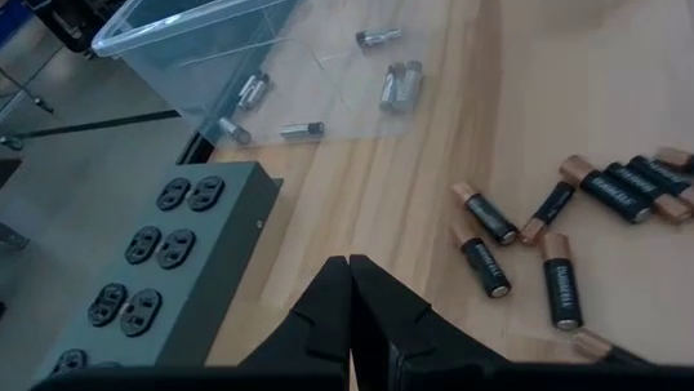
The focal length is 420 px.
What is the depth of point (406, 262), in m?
0.263
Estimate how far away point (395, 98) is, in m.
0.320
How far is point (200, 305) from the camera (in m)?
0.287
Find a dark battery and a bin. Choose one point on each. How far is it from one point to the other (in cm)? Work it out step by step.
Dark battery: at (501, 229), depth ≈ 23.8 cm
Bin: at (214, 23), depth ≈ 28.0 cm
Gap in the image plane ≈ 21.9 cm
Depth gap = 28.0 - 23.8 = 4.2 cm
Straight-line distance = √(gap in the image plane² + depth gap²) = √(21.9² + 4.2²) = 22.3 cm
